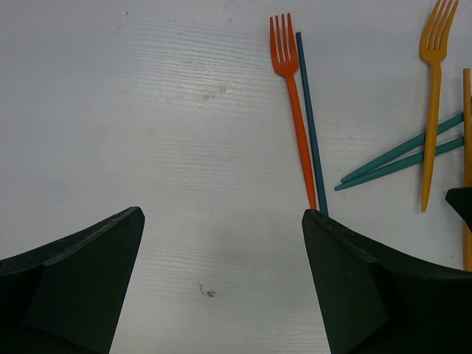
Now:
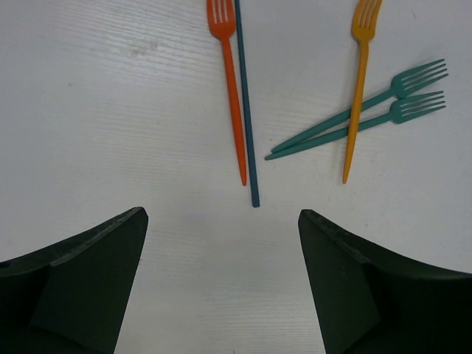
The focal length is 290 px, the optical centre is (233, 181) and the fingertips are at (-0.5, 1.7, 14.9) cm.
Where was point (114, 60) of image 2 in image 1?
[188, 105]
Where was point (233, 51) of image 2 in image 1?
[298, 87]
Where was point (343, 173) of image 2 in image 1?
[421, 201]
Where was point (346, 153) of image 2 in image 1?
[423, 179]
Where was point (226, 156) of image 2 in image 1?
[294, 188]
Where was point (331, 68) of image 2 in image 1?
[400, 93]
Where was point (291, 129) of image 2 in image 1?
[361, 158]
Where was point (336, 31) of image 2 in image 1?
[403, 57]
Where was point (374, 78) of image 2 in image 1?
[449, 99]
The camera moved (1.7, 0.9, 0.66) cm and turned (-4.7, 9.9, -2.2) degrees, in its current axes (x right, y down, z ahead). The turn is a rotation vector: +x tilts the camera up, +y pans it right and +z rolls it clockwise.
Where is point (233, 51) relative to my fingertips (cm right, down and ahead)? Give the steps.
Match in image 1: (298, 87)
Lens distortion: small
Corrected for the turn = (298, 87) rotated by (4.7, -9.9, 2.2) degrees = (252, 64)
Shift in x = 252 - 233 = 19 px
Pixels from centre = 252 - 233 = 19 px
Depth = (focal length * move right - pixels from centre * move ahead) / shift = (290 * 1.7 - 19 * 0.66) / 19 = (493 - 12.54) / 19 = 480.46 / 19 = 25.3 cm
Right of the camera = (x - centre x) * depth / focal length = (233 - 233) * 25.3 / 290 = 0.0 cm
Down from the camera = (y - centre y) * depth / focal length = (51 - 181) * 25.3 / 290 = -11.3 cm
Offset = (right, down, depth) - fingertips = (0.0, -11.3, 25.3) - (-0.5, 1.7, 14.9) = (0.5, -13.0, 10.4) cm
Between the fingers? no
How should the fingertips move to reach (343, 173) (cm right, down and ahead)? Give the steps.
Match in image 1: (421, 201)
Lens distortion: small, but the parallax is too slight for a reliable depth
Estimated depth ≈ 27.5 cm
Right of the camera = (x - centre x) * depth / focal length = (343 - 233) * 27.5 / 290 = 10.4 cm
Down from the camera = (y - centre y) * depth / focal length = (173 - 181) * 27.5 / 290 = -0.8 cm
Offset = (right, down, depth) - fingertips = (10.4, -0.8, 27.5) - (-0.5, 1.7, 14.9) = (10.9, -2.5, 12.6) cm
Between the fingers? no
